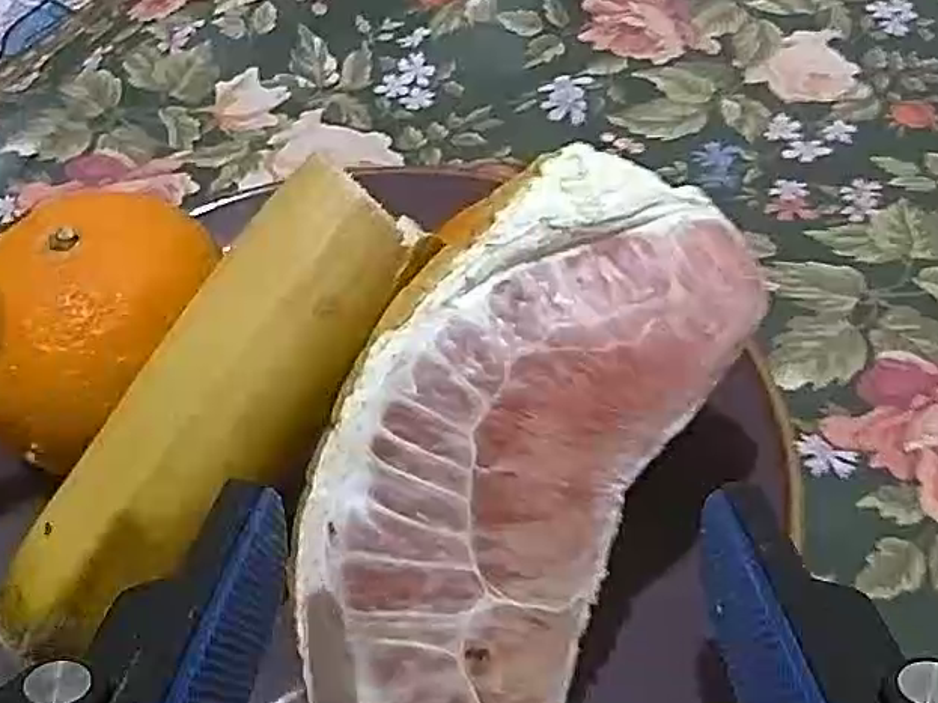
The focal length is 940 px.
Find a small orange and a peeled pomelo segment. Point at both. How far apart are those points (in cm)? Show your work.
Small orange: at (91, 276), depth ≈ 17.9 cm
Peeled pomelo segment: at (493, 432), depth ≈ 14.1 cm
Difference in the image plane ≈ 8.5 cm
Depth difference = 17.9 - 14.1 = 3.8 cm
Straight-line distance = sqrt(difference in the image plane^2 + depth difference^2) = sqrt(8.5^2 + 3.8^2) = 9.3 cm
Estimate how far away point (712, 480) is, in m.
0.177
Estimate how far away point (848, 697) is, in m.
0.076
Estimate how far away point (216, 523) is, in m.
0.105
